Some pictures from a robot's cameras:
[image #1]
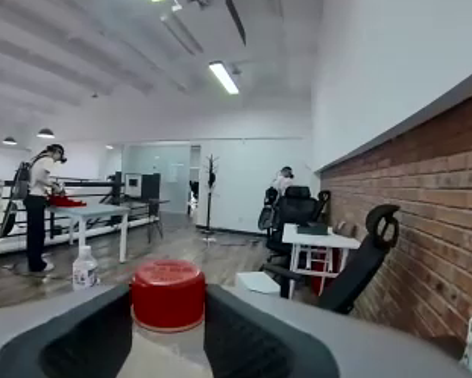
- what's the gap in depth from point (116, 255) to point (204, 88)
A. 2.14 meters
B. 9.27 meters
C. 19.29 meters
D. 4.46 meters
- A
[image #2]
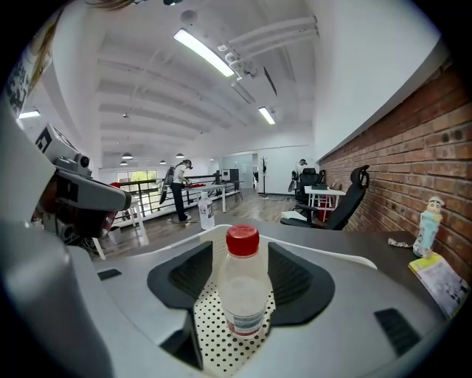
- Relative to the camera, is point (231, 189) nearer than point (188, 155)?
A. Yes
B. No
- A
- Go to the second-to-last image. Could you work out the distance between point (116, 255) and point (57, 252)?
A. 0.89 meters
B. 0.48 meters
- A
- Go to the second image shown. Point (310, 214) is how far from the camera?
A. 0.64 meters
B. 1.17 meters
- B
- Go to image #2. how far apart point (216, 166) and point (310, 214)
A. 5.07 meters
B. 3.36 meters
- A
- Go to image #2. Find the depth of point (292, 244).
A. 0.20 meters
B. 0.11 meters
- A
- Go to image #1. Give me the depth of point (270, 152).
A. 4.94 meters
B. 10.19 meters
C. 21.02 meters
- A
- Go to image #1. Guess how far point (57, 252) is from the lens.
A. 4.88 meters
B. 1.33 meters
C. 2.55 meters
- C
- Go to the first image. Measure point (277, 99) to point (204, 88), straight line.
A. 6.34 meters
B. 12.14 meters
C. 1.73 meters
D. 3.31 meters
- C
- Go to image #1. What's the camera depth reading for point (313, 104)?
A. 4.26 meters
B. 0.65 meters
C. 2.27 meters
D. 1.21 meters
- A
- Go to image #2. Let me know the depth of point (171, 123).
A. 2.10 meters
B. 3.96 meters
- B
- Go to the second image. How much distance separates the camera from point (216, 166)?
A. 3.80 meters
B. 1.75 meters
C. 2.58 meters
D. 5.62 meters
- D
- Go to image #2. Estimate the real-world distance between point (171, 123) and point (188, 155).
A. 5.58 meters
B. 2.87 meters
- B
